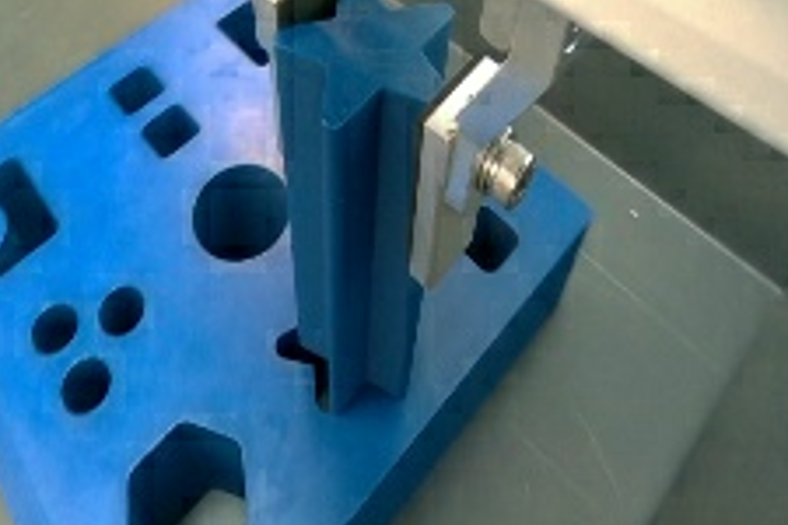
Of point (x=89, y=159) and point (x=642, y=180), point (x=89, y=159) is higher.
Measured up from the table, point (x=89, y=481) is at 5.0cm.
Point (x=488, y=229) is 4.1cm above the table.
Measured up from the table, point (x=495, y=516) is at 0.0cm.
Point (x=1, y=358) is 5.0cm above the table.
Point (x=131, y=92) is 4.2cm above the table.
